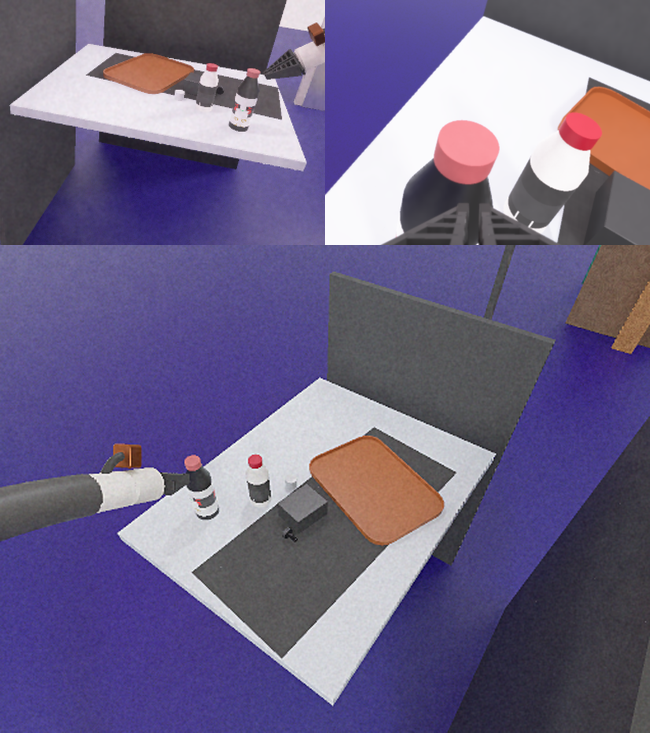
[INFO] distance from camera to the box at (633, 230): 0.281 metres
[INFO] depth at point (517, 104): 0.462 metres
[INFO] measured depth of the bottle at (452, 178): 0.137 metres
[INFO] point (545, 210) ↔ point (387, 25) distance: 1.801 metres
